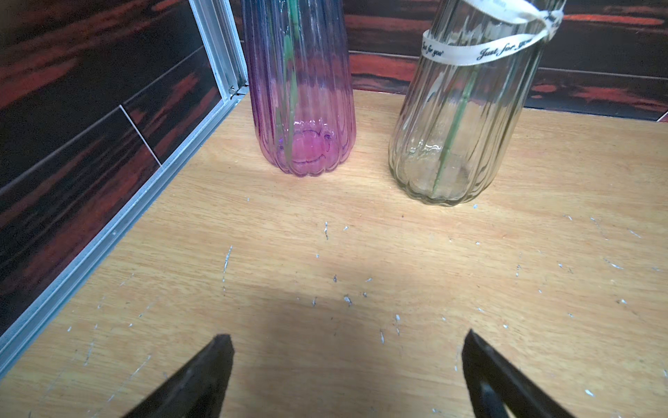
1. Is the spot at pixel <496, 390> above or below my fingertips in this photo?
below
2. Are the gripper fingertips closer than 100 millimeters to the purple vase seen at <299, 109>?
no
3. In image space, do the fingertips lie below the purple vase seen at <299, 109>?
yes
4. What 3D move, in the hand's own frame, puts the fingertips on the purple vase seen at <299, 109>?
37 millimeters left, then 70 millimeters up, then 161 millimeters forward
